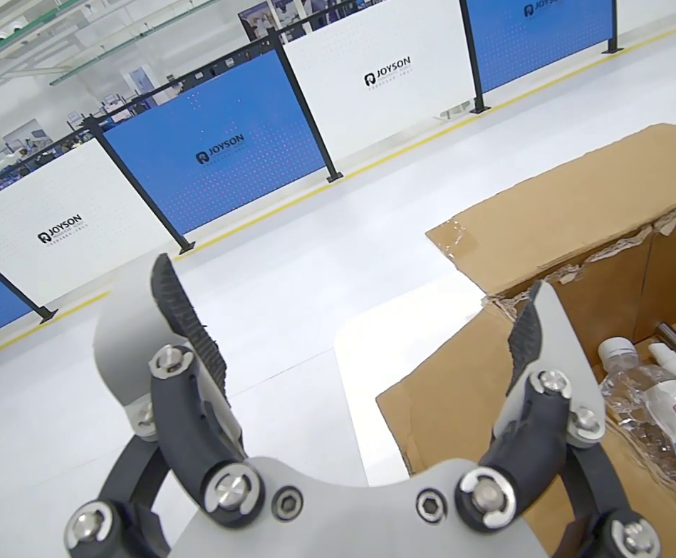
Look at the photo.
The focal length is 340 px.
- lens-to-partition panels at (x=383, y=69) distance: 252 cm
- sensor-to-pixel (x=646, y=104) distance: 193 cm
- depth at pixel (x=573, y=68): 278 cm
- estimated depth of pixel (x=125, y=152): 253 cm
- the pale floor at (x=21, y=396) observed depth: 222 cm
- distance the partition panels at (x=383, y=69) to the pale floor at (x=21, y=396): 340 cm
